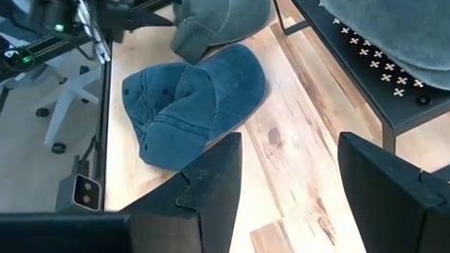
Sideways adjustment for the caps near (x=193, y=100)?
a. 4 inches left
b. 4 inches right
a.
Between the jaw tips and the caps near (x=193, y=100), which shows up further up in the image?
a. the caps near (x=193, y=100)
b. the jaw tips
a.
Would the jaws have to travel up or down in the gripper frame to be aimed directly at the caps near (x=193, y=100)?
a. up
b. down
b.
